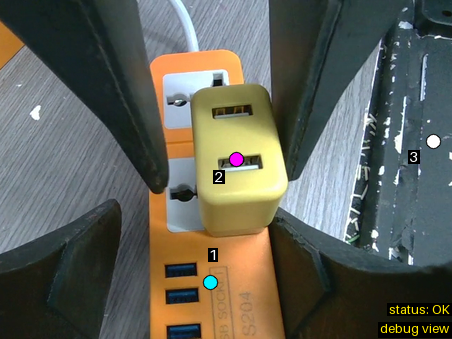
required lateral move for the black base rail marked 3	right
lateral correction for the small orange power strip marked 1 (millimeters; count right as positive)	8
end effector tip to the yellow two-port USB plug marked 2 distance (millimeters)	66
